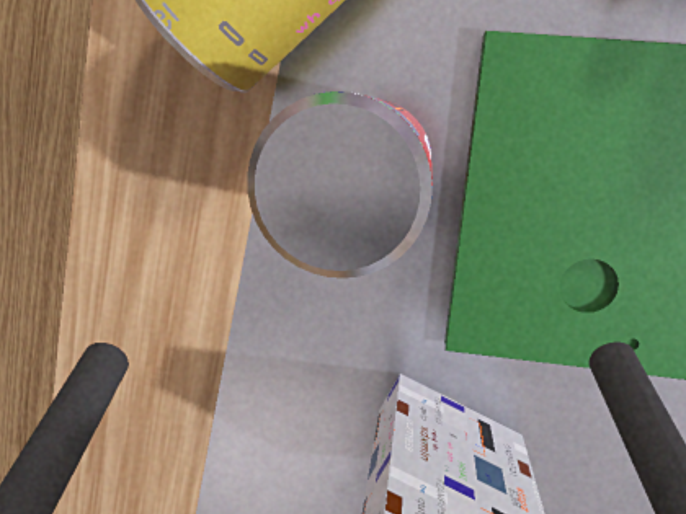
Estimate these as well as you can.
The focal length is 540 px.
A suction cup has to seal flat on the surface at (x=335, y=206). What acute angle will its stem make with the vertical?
~0°.

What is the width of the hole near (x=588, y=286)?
~31mm.

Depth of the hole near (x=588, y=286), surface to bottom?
~6mm.

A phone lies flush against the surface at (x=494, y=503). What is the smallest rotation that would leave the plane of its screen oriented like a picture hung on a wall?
~0°.

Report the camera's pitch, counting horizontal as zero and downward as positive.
~72°.

